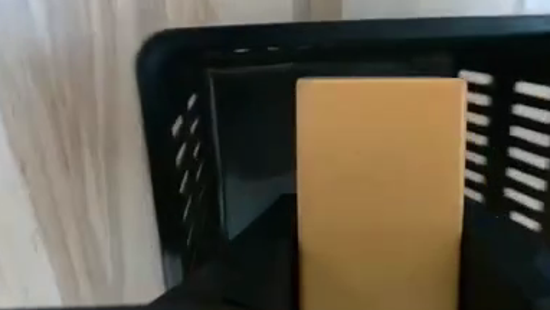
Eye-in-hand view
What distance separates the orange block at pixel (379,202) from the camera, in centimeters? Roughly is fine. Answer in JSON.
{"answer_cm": 8}

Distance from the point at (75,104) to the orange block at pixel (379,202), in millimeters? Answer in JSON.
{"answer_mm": 104}

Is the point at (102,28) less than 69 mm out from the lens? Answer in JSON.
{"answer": false}

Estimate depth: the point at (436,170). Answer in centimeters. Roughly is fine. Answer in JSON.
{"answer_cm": 7}

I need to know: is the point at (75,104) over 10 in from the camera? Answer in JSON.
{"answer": false}

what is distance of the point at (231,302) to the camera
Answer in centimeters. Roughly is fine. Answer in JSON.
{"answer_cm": 6}

